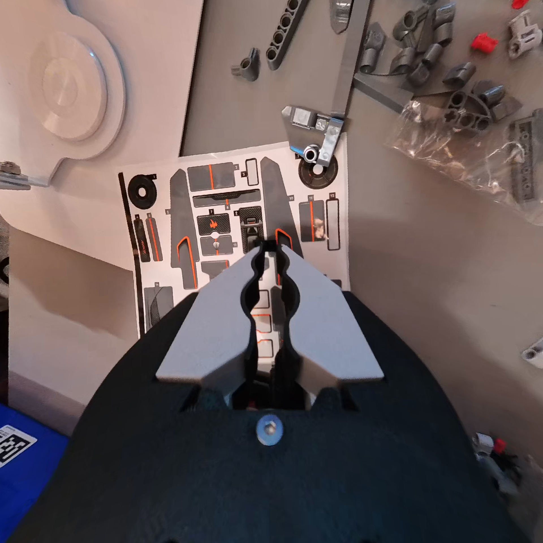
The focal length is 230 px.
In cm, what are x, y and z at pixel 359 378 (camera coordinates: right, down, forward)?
(2.4, 3.0, 6.3)

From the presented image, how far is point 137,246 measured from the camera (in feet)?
0.576

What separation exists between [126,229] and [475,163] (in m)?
0.229

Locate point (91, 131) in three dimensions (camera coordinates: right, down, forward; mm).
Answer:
(-124, -96, 157)

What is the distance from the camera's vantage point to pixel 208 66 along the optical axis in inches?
5.60

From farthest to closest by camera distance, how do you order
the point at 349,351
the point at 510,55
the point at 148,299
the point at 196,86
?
the point at 148,299 → the point at 196,86 → the point at 510,55 → the point at 349,351

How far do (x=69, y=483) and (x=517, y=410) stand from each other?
22.5 cm

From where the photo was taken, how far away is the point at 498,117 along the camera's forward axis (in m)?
0.112

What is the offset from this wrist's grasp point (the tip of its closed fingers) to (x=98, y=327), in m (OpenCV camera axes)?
(-0.156, 0.066, 0.055)

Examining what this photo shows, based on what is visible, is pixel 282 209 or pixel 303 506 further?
pixel 282 209

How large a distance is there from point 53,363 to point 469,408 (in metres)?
0.359

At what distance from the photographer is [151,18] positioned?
140 millimetres

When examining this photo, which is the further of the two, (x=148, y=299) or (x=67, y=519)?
(x=148, y=299)

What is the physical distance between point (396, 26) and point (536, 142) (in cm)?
9.2

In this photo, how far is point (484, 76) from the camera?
11.6 cm

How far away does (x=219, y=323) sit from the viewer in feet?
0.262

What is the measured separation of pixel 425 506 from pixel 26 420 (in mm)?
380

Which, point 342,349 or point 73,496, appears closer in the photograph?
point 73,496

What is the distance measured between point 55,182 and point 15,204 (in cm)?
4.9

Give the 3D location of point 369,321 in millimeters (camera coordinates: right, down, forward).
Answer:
(35, 18, 81)

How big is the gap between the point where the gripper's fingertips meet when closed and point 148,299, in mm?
106

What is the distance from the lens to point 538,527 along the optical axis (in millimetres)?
121

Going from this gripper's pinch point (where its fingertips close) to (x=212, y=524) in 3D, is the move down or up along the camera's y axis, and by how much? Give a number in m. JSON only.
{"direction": "down", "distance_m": 0.057}

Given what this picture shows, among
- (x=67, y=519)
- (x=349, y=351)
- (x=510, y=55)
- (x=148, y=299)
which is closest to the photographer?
(x=67, y=519)

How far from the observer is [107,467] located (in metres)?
0.044

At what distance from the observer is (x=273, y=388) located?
17.1cm

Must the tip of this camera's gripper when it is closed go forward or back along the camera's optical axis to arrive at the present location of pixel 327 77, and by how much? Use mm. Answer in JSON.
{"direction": "back", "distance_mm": 22}
